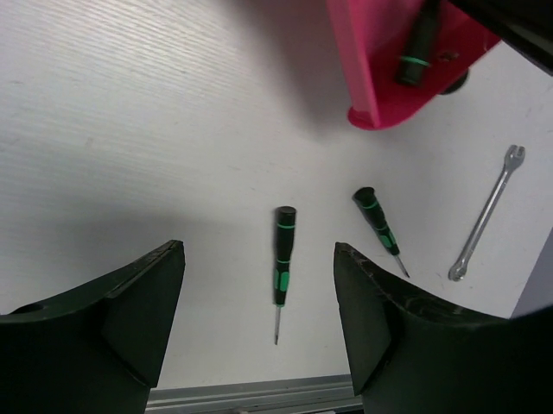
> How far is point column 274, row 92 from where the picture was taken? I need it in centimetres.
26.5 cm
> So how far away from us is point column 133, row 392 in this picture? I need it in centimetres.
9.7 cm
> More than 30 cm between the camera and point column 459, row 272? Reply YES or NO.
YES
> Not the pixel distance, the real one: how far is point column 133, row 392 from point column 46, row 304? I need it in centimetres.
3.8 cm
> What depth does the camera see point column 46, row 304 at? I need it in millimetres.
78 mm
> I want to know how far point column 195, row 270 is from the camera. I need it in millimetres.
281 mm
